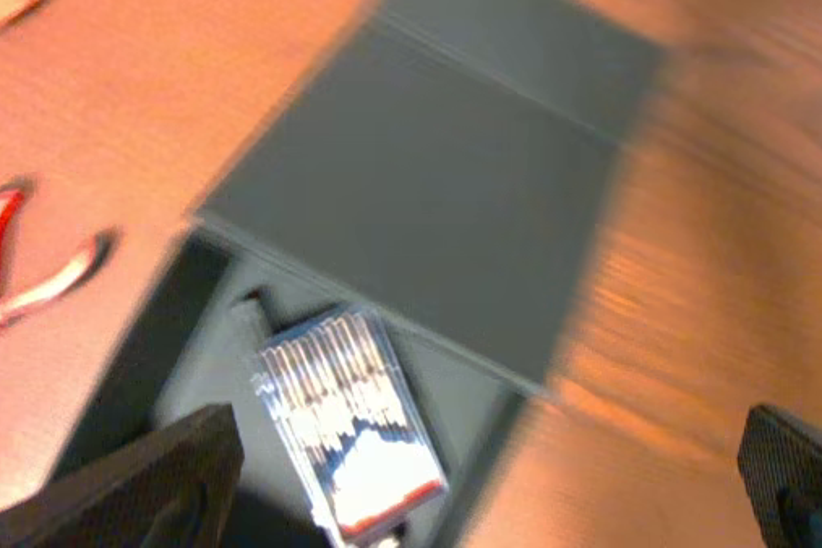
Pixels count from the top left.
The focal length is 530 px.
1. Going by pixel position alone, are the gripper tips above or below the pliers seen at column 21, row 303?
below
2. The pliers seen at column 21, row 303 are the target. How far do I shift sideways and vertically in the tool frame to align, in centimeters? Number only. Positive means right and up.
-27.9, -8.6
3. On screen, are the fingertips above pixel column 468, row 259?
no
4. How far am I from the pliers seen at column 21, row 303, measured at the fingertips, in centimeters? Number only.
35.3
